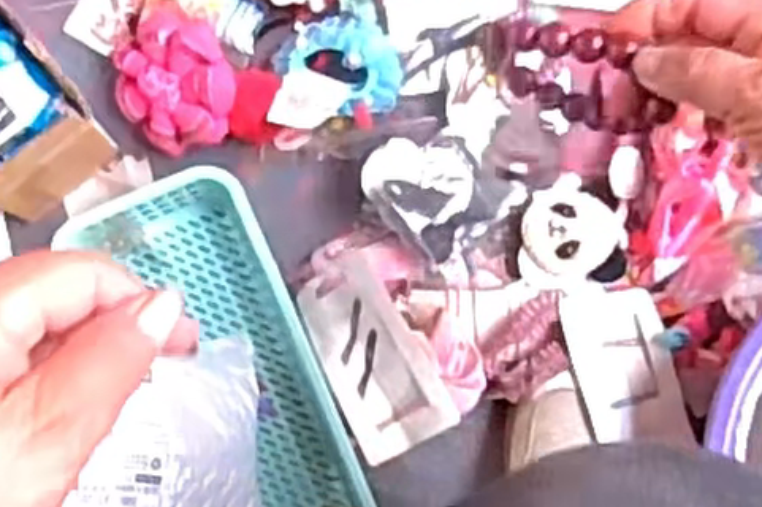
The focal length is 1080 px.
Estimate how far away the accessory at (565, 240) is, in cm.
70.8
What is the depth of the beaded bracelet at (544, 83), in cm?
47.2
